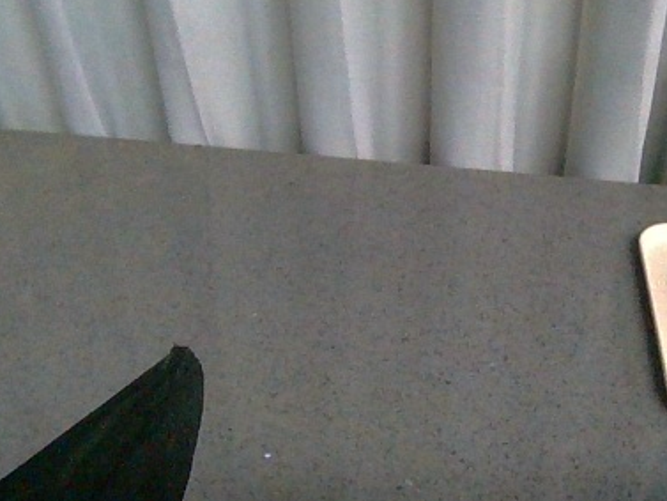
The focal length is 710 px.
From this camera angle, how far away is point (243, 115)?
0.74m

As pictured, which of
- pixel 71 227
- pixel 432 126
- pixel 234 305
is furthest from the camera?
pixel 432 126

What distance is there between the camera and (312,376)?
0.45 meters

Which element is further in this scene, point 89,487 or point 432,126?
point 432,126

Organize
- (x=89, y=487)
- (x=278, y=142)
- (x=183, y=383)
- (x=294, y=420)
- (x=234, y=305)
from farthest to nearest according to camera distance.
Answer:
(x=278, y=142)
(x=234, y=305)
(x=294, y=420)
(x=183, y=383)
(x=89, y=487)

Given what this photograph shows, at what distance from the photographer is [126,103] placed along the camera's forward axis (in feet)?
2.50

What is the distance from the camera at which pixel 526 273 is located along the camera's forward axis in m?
0.54

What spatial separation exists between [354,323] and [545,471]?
0.17 meters

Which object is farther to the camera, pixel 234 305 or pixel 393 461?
pixel 234 305

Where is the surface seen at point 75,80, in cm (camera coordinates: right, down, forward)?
(-25.8, -17.2, 74.0)

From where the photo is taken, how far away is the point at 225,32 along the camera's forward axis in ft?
2.23

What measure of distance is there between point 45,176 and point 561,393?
1.777 ft

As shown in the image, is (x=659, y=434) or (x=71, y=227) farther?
(x=71, y=227)

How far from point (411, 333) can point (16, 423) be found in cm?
24.4

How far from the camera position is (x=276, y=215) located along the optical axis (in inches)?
25.07

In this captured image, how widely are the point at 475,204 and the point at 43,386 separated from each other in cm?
37.8

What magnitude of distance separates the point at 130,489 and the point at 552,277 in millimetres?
488

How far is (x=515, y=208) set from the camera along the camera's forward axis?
630 mm

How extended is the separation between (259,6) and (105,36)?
0.17 meters

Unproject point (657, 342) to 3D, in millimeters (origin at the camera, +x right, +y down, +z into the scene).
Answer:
(218, 62, 455)

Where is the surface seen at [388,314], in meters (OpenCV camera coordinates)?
(0.040, 0.045, 0.504)

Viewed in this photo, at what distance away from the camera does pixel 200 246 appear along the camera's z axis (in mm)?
594

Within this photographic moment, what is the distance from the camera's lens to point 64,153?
0.78 meters
